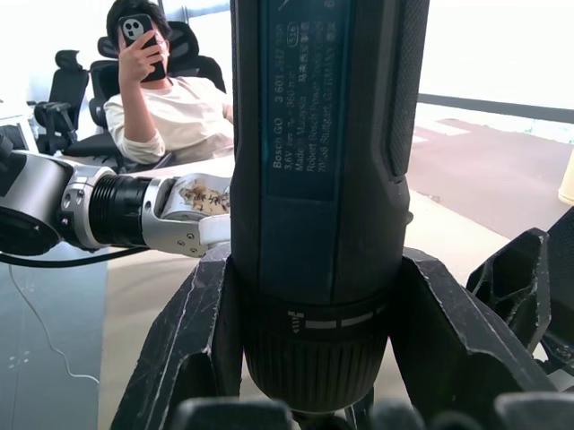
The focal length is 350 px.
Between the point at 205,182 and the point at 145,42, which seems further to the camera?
the point at 145,42

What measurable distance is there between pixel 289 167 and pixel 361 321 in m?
0.04

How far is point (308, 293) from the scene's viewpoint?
0.228 feet

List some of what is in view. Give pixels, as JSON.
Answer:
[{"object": "seated person", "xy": [170, 98]}]

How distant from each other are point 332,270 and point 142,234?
223 mm

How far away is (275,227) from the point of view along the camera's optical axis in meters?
0.07

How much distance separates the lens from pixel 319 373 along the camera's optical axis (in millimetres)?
78

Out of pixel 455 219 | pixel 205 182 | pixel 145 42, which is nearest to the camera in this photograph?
pixel 205 182

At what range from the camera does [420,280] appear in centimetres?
7.1

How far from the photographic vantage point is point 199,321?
6.1cm

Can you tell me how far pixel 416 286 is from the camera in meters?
0.07

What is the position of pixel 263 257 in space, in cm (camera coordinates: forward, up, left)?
(7.0, -0.9, 0.5)

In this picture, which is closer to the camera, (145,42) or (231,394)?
(231,394)

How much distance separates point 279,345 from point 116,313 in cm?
26.6

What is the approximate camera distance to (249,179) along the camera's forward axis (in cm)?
6.7

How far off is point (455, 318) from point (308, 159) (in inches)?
1.49

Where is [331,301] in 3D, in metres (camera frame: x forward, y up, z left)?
(0.069, -0.017, -0.009)

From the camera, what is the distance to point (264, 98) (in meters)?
0.06
